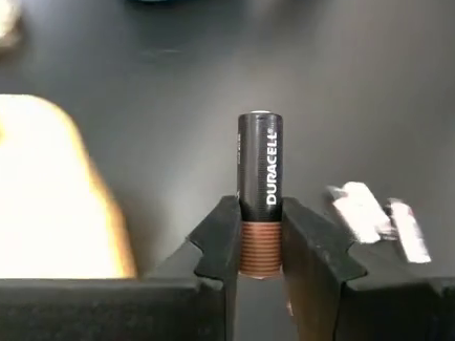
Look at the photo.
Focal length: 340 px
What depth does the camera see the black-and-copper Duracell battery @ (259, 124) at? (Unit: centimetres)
10.8cm, roughly.
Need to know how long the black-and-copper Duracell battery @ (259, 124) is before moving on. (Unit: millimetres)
Estimated 51mm.
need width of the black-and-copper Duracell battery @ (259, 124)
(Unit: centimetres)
My estimate is 1.4cm.
